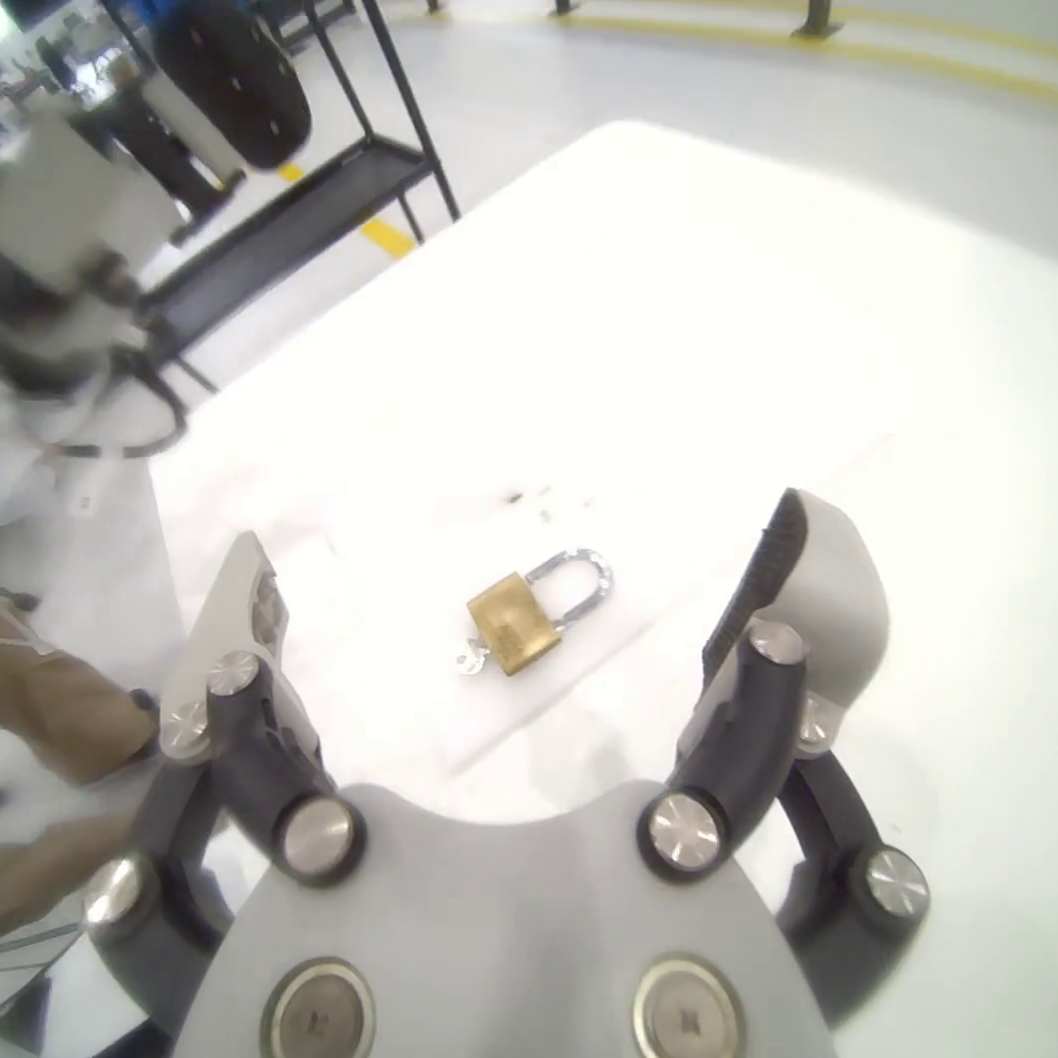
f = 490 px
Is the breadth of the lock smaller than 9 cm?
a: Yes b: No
a: Yes
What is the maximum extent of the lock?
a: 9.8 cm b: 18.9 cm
a: 9.8 cm
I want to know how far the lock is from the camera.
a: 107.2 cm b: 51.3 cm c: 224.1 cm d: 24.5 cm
d: 24.5 cm
